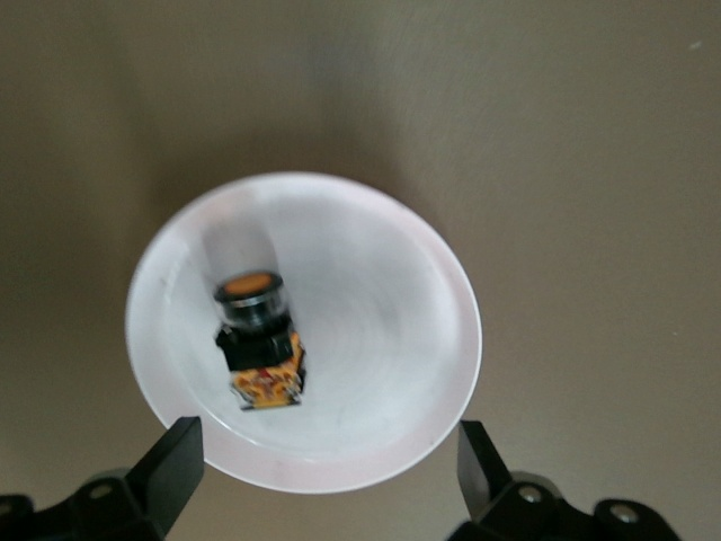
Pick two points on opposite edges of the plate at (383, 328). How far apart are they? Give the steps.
Real span ≈ 18.3 cm
Opposite edges: (173, 218), (436, 447)
Apparent span = √((436 − 173)² + (447 − 218)²) = 349 px
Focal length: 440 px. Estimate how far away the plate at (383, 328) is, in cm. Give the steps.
Distance from the camera = focal length × real span ÷ apparent span = 440 × 18.3 ÷ 349 = 23.1 cm
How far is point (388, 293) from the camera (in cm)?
23.1
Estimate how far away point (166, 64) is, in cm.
20.1
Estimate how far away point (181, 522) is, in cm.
28.8
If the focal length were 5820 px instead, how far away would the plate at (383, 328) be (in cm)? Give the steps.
Distance from the camera = focal length × real span ÷ apparent span = 5820 × 18.3 ÷ 349 = 305.2 cm
